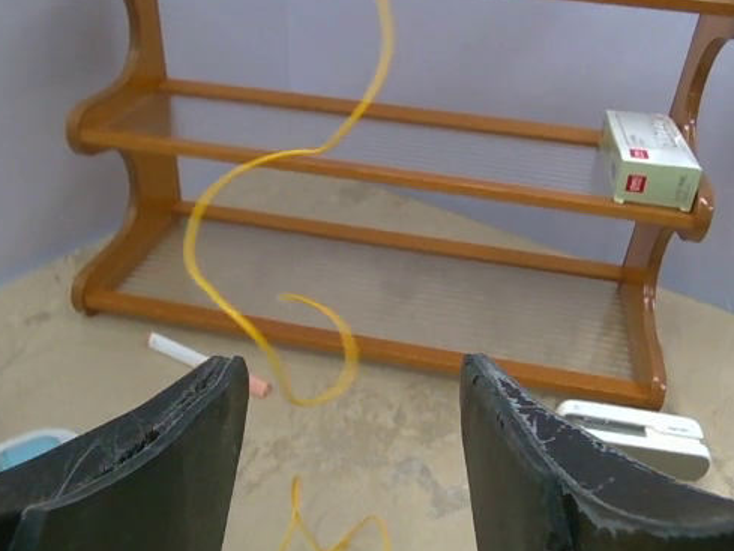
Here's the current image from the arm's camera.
How far is the small white box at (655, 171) beyond where the jaws currently end, along the gripper axis? Report lengths in cm.
~26.7 cm.
What's the approach-axis offset to the white stapler at (655, 436) from the fingertips? Report lengths in cm.
~13.4 cm.
Does the small white box appear on the left or right relative to the tool tip?
Right.
Is it a move to the right to line the TCP up with the white stapler at (655, 436)?
Yes.
